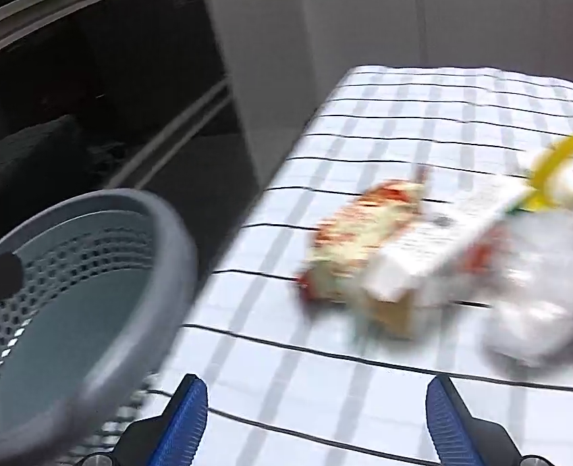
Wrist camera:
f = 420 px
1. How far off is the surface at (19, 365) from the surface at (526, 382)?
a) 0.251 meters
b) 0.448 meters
b
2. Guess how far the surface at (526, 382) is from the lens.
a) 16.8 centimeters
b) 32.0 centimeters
a
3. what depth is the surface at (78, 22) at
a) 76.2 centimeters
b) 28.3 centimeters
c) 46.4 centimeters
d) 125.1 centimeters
c
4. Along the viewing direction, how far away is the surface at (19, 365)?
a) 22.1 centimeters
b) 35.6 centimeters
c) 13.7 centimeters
b
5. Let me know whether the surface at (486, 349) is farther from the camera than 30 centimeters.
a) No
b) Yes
a
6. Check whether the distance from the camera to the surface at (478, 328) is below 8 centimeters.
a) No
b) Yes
a
